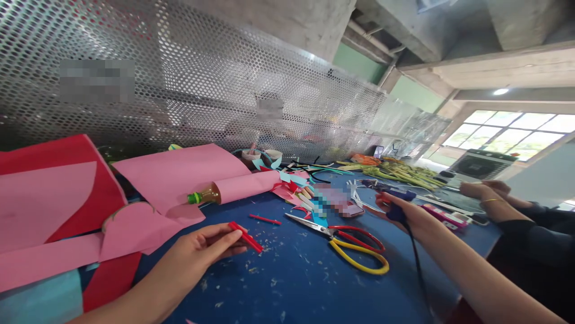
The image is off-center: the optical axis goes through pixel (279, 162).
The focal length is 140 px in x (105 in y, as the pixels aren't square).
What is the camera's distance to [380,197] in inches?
13.07

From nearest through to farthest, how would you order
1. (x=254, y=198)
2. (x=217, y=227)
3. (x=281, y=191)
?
(x=217, y=227)
(x=254, y=198)
(x=281, y=191)

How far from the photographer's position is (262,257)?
0.733 feet

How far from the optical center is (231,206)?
31.9 centimetres

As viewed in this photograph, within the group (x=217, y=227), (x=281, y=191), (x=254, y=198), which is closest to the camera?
(x=217, y=227)

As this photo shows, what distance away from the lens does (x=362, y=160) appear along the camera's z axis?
84.0 centimetres

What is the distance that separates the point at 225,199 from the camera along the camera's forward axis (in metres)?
0.291

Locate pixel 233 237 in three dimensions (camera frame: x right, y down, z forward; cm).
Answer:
(-6.4, 13.8, 19.6)

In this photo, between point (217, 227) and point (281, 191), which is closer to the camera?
point (217, 227)

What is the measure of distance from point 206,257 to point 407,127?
4.505ft

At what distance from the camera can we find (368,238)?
0.292m

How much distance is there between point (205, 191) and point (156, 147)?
0.295 meters

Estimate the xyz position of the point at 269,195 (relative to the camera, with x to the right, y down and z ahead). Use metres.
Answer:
(-0.028, 0.119, 0.380)

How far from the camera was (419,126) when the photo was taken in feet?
3.359

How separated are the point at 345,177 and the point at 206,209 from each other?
21.63 inches

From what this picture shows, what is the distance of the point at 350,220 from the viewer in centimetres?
34.7

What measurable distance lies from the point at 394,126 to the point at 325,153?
60.3cm

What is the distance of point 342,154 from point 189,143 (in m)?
0.761

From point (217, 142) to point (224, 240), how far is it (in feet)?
1.737

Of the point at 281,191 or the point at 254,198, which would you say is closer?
the point at 254,198

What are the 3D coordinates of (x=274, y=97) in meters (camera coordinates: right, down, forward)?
(-0.040, -0.699, 1.148)

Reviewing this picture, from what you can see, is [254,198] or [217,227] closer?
[217,227]

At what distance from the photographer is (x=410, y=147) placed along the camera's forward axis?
1144mm
